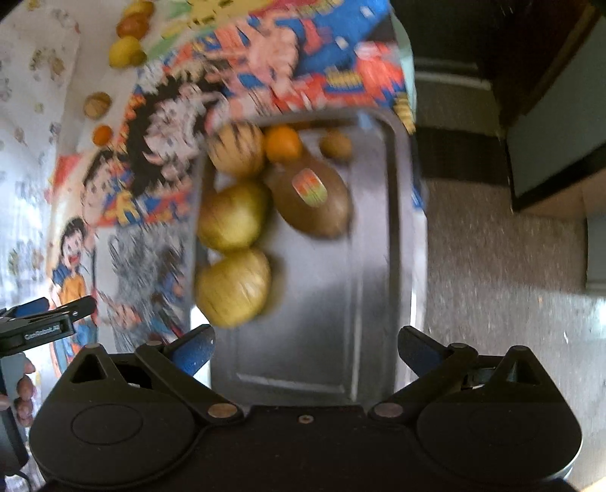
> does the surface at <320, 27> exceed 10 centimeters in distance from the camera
yes
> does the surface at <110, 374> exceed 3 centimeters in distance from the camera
yes
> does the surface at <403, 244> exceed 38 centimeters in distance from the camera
no
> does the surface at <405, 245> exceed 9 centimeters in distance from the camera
yes
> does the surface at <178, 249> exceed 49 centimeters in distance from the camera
no
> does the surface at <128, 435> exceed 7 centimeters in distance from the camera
no
